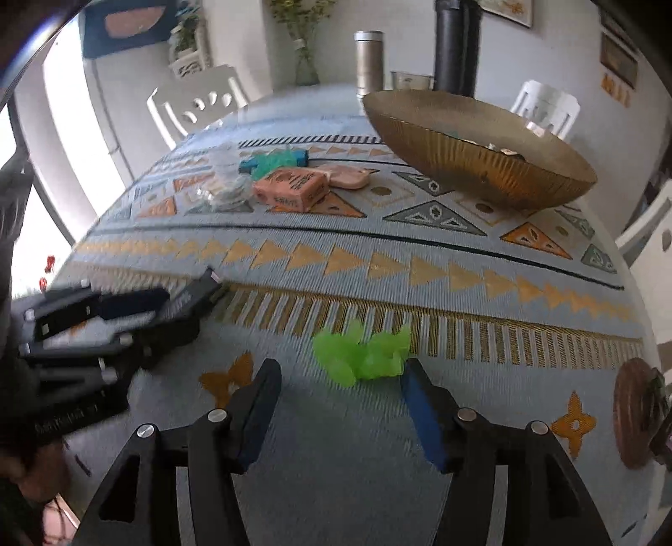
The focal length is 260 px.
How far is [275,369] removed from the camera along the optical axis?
10.9 centimetres

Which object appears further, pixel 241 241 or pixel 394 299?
pixel 241 241

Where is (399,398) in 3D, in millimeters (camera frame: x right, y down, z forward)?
(29, 48, 115)

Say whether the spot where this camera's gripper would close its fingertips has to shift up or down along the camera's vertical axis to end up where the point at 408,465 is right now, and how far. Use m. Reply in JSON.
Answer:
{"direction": "down", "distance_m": 0.039}

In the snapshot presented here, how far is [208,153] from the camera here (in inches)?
12.90

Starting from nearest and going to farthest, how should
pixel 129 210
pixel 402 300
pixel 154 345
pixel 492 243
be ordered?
pixel 154 345, pixel 402 300, pixel 492 243, pixel 129 210

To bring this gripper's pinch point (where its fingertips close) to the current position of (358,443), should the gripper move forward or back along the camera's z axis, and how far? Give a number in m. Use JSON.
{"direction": "back", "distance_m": 0.025}

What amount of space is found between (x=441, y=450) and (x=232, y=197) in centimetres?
24.2

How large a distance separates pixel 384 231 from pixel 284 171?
0.369ft

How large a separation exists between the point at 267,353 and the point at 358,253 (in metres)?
0.088

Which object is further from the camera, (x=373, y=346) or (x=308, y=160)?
(x=308, y=160)

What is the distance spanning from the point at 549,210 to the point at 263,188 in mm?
301

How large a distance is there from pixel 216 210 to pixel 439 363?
0.749 ft

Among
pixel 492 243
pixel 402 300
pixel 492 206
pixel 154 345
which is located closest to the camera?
pixel 154 345

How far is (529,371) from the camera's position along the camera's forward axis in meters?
0.114

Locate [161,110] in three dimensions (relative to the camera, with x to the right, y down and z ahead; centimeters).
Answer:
(-48.6, -51.7, 44.0)

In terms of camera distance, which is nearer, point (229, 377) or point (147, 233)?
point (229, 377)

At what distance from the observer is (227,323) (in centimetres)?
14.5

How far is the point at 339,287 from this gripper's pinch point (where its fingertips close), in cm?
5.1

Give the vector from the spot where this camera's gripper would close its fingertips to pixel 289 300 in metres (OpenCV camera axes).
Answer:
(-0.031, -0.035, 0.023)

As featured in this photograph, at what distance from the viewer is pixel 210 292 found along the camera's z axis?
14.6 cm

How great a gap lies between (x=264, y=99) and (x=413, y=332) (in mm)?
822

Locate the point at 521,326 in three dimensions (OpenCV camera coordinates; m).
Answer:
(0.114, 0.018, 0.132)

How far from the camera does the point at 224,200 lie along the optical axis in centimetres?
21.2

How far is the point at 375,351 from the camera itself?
0.118m

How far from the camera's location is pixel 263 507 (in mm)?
86

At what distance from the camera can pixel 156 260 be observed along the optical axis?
0.186 m
